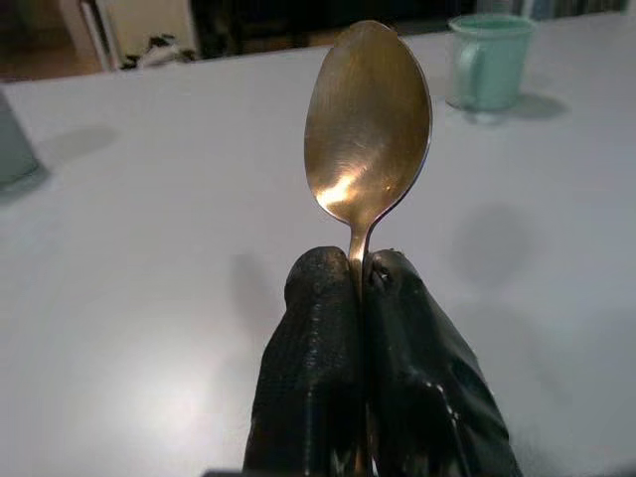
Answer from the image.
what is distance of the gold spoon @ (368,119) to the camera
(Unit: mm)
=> 115 mm
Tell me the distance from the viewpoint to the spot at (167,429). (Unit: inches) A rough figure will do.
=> 7 in
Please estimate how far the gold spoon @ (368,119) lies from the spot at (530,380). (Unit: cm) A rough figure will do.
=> 13 cm
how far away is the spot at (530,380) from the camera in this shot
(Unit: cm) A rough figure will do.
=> 17 cm
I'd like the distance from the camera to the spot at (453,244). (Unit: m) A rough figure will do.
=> 0.24 m
